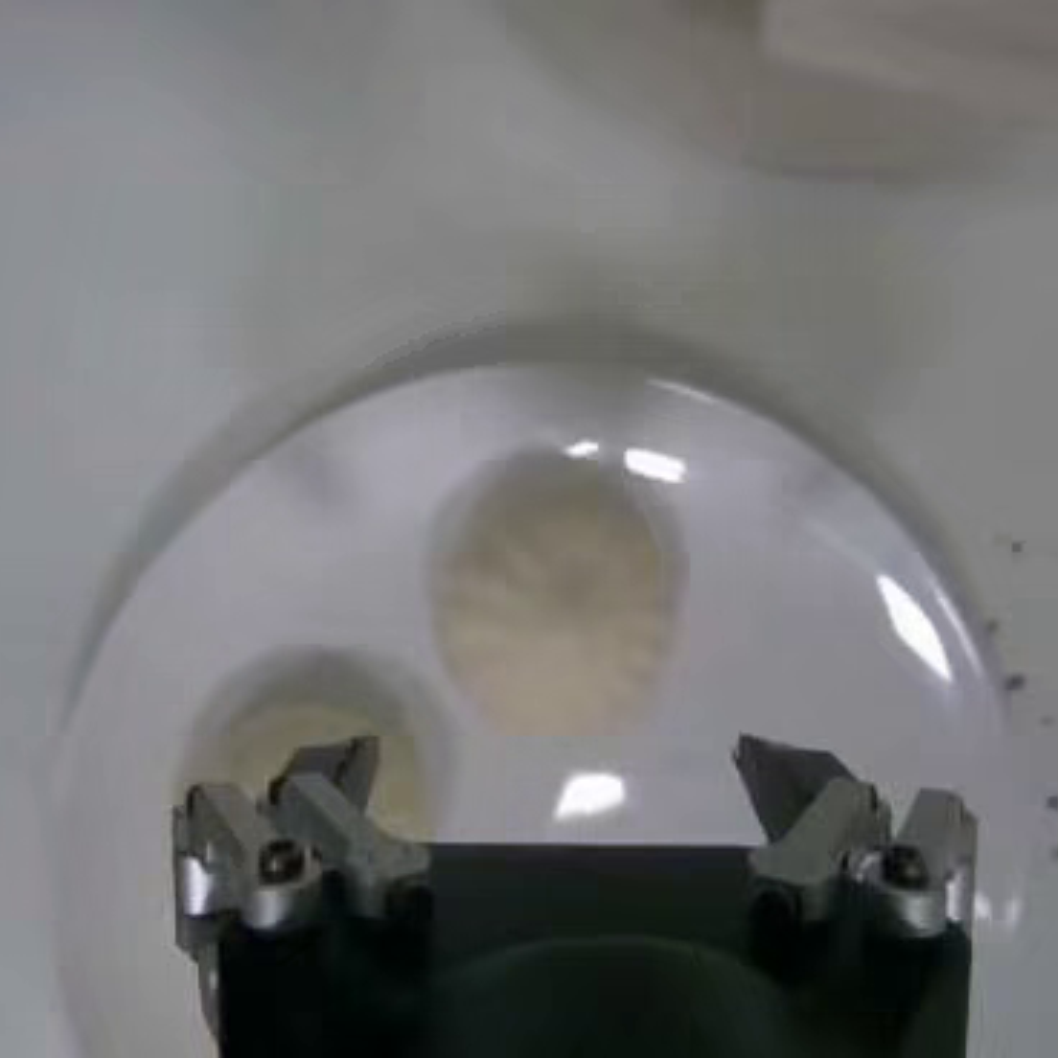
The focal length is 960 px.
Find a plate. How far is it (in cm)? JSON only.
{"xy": [823, 656], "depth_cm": 33.1}
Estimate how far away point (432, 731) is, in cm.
32.0
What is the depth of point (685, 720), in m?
0.33
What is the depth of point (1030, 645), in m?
0.35
